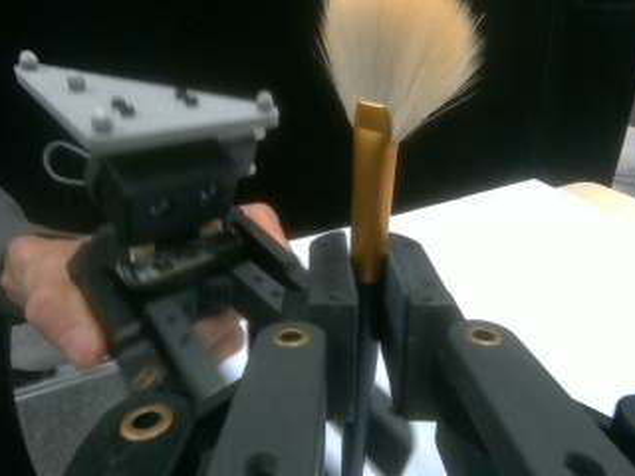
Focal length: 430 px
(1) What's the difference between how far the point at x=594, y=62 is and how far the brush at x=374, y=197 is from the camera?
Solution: The point at x=594, y=62 is 1082 mm farther back.
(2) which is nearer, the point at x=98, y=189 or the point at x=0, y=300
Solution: The point at x=98, y=189 is closer to the camera.
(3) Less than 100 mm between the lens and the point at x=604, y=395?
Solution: No
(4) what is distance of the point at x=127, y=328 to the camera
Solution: 141 mm, roughly.
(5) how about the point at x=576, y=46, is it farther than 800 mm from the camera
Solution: Yes
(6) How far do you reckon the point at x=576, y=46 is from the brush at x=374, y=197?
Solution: I'd say 1406 mm.
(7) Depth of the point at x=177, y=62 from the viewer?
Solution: Approximately 784 mm.
